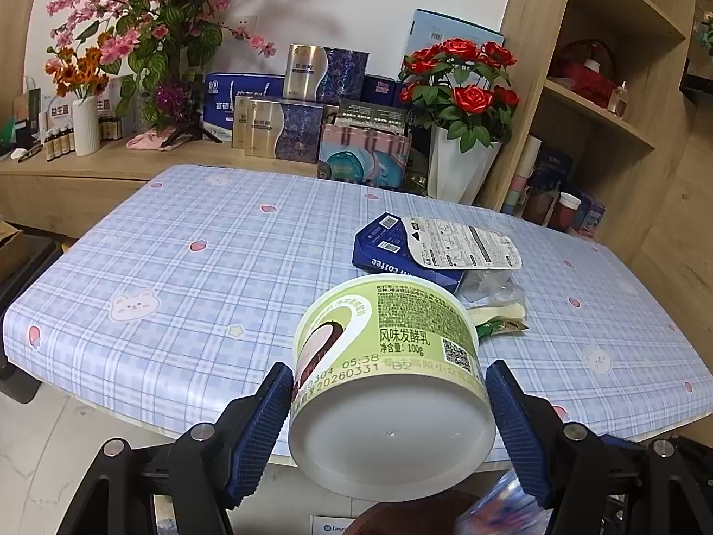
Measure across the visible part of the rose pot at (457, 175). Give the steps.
Physical span ~ 14.0 cm
Edge pixels: (429, 161), (485, 175)
Apparent span = sqrt((485 - 429)**2 + (175 - 161)**2) = 58 px
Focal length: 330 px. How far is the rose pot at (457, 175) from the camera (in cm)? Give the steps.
Depth = focal length * physical span / apparent span = 330 * 14.0 / 58 = 79.7 cm
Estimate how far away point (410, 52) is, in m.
0.807
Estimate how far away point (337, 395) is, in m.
0.092
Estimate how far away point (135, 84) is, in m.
0.698
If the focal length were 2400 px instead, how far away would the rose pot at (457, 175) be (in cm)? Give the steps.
Depth = focal length * physical span / apparent span = 2400 * 14.0 / 58 = 579.3 cm
